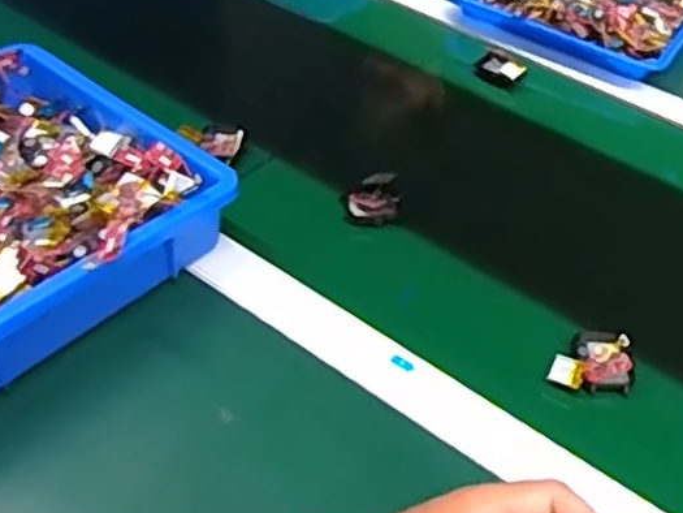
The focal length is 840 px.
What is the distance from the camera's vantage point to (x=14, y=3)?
1543 millimetres

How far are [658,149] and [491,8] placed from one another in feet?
0.790

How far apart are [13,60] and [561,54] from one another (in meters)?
0.497

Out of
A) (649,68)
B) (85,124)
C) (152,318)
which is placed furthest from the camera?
(649,68)

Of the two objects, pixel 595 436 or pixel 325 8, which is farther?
pixel 325 8

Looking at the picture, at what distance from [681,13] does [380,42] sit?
1.102 feet

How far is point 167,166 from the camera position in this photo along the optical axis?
0.576m

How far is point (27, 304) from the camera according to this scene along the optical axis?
1.575 ft

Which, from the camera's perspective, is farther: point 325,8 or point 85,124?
point 325,8

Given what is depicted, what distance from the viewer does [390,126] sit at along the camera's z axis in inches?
55.94

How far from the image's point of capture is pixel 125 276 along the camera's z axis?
20.70 inches

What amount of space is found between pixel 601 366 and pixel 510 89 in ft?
1.146

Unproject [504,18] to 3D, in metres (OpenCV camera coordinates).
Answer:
(0.165, -0.242, 0.832)

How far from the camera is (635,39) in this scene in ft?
2.625

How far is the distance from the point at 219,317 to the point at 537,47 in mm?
455

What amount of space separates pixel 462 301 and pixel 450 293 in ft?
0.034

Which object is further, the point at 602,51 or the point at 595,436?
the point at 602,51

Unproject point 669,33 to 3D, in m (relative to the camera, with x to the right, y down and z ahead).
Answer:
(0.334, -0.228, 0.821)

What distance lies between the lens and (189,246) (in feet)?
1.849

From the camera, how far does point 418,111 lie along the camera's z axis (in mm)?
1402

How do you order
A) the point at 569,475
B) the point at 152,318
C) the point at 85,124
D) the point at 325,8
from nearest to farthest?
1. the point at 569,475
2. the point at 152,318
3. the point at 85,124
4. the point at 325,8

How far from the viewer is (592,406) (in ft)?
1.752

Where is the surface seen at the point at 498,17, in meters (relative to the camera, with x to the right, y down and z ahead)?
(0.161, -0.245, 0.839)
